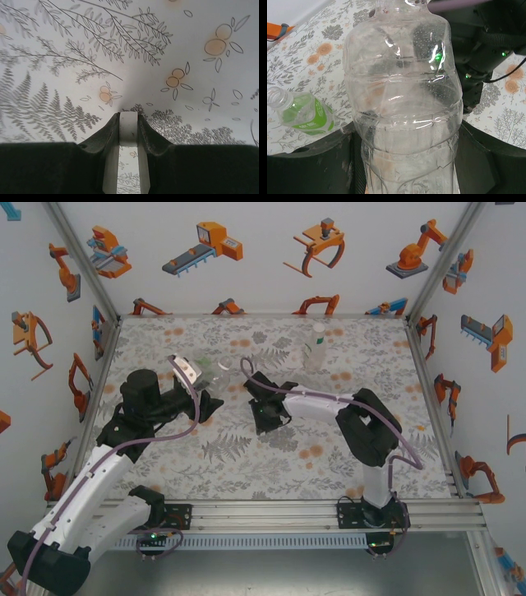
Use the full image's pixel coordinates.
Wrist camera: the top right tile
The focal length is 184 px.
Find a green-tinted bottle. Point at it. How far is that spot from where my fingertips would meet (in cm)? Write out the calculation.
Where the fingertips would meet: at (411, 115), depth ~ 14.9 cm
Green-tinted bottle: at (301, 113), depth ~ 29.7 cm
Ahead = object depth - fingertip depth = 29.7 - 14.9 = 14.8 cm
Right of the fingertips ~ -17.8 cm
Down from the fingertips ~ 1.5 cm
Distance = sqrt(ahead**2 + right**2 + down**2) = sqrt(14.8**2 + (-17.8)**2 + 1.5**2) = 23.2 cm
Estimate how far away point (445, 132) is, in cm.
8.2
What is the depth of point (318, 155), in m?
0.064
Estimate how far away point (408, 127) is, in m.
0.074
